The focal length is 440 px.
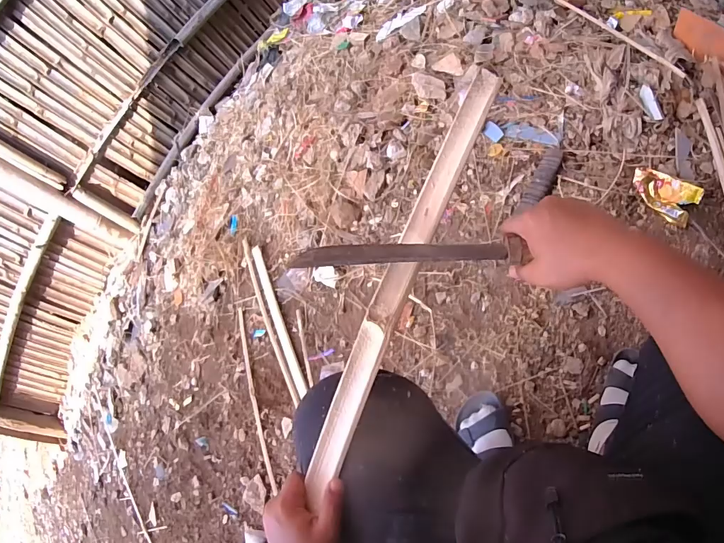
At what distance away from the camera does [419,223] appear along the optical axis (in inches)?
17.62

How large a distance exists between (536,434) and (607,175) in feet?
1.823

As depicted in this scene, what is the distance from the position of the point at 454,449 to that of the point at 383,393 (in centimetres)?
10.2

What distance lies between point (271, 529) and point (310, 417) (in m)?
0.139

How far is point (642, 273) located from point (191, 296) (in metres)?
1.260

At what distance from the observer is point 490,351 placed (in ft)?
2.642

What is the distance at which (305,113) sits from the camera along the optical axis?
1.280 m

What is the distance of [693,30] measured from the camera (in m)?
0.687

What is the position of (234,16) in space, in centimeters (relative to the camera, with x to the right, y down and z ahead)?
(-59.2, -103.4, 153.3)

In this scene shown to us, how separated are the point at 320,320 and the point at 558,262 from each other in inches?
29.03

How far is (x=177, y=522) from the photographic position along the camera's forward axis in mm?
1072

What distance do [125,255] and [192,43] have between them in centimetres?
84.5

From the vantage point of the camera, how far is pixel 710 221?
65.0cm

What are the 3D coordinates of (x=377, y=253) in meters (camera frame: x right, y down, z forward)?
(0.015, -0.017, 0.438)

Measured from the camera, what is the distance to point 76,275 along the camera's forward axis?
1.520m

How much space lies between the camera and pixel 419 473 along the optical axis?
1.386ft

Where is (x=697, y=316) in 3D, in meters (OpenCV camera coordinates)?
(0.241, 0.031, 0.247)

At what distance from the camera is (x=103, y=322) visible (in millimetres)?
1506
